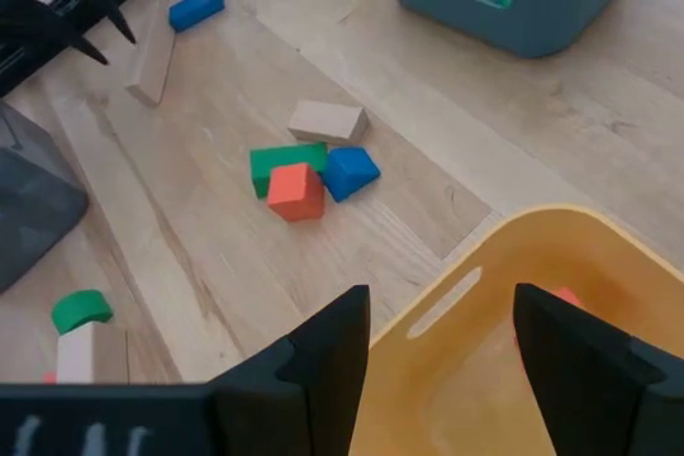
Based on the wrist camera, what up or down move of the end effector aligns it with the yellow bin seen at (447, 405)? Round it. 12 centimeters down
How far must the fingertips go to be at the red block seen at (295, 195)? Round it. about 20 centimeters
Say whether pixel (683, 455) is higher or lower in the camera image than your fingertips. lower
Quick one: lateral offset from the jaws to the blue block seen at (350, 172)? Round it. 5 centimeters left
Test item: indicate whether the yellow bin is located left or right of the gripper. right
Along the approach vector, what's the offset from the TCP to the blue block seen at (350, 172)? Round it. about 19 centimeters
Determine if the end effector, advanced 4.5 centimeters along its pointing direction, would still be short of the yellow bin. yes
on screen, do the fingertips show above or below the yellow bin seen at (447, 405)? above
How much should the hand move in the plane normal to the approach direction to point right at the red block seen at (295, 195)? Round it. 8 centimeters left / 2 centimeters down
